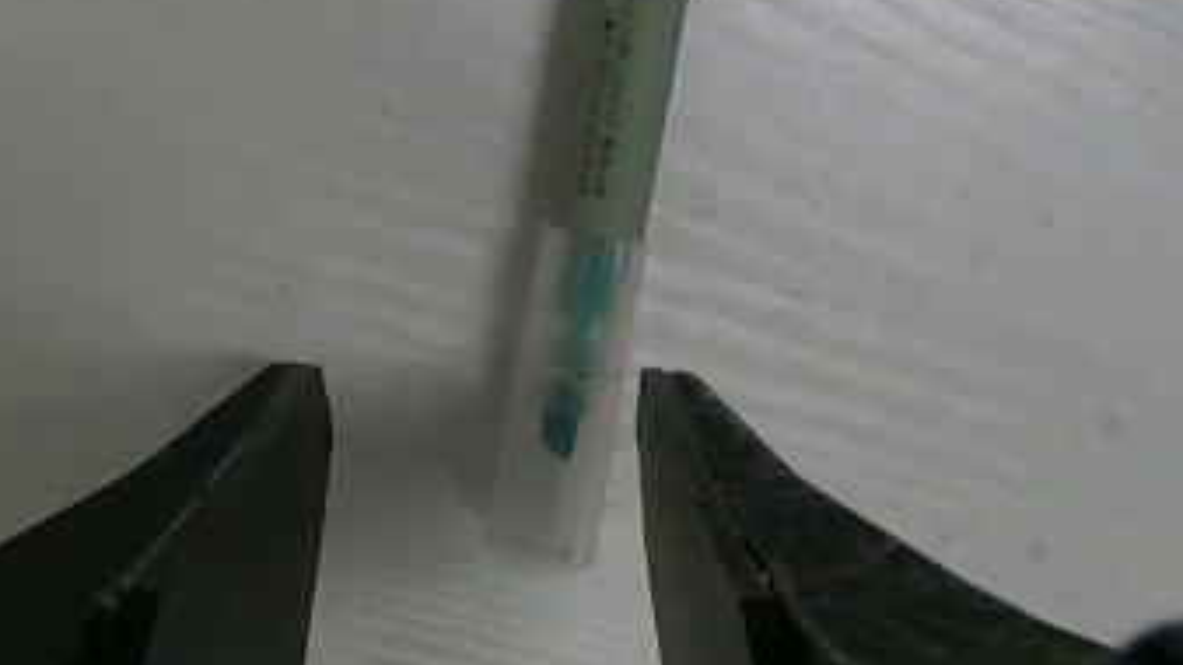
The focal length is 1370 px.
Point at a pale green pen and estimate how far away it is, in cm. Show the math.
Location: (558, 456)
Opposite edges: (592, 10), (682, 25)
Size in the image = √((682 − 592)² + (25 − 10)²) = 91 px
Physical size ≈ 1.0 cm
Distance = focal length × physical size / size in the image = 1370 × 1.0 / 91 = 15.1 cm
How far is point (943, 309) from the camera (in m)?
0.172
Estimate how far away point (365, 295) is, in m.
0.156
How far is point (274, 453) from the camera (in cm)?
11.9
